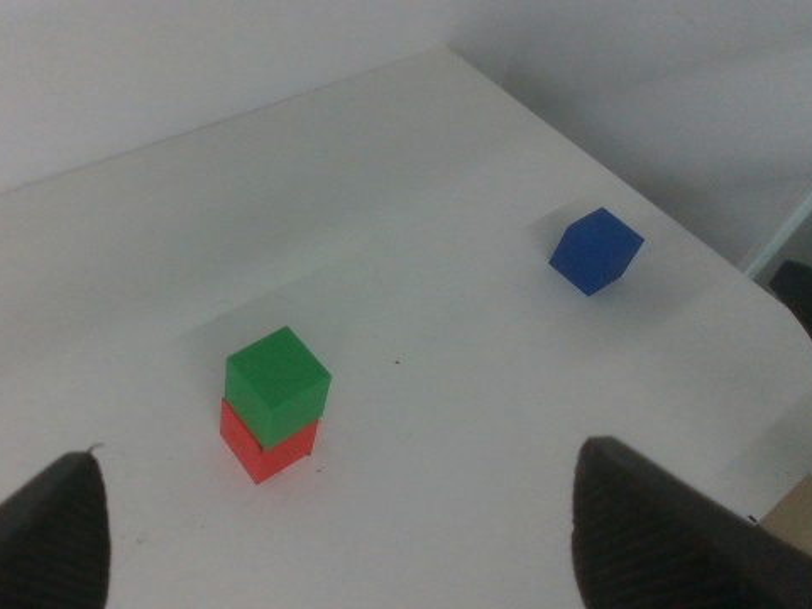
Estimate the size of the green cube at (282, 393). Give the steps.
Physical size: about 6.6 cm
Opposite edges: (247, 347), (306, 424)
Apparent size = sqrt((306 - 247)^2 + (424 - 347)^2) = 97 px
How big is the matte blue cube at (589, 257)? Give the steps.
Physical size: about 6.7 cm
Opposite edges: (571, 281), (618, 221)
Apparent size = sqrt((618 - 571)^2 + (281 - 221)^2) = 76 px
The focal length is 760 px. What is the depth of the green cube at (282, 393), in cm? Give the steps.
Depth = focal length * physical size / apparent size = 760 * 6.6 / 97 = 51.7 cm
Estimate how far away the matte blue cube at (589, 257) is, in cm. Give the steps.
Depth = focal length * physical size / apparent size = 760 * 6.7 / 76 = 67.0 cm
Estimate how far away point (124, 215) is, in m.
0.712
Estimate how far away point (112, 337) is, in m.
0.622
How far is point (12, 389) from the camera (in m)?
0.581
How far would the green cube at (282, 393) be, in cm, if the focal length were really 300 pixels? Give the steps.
Depth = focal length * physical size / apparent size = 300 * 6.6 / 97 = 20.4 cm
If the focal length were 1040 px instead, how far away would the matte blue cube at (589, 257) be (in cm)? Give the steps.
Depth = focal length * physical size / apparent size = 1040 * 6.7 / 76 = 91.7 cm
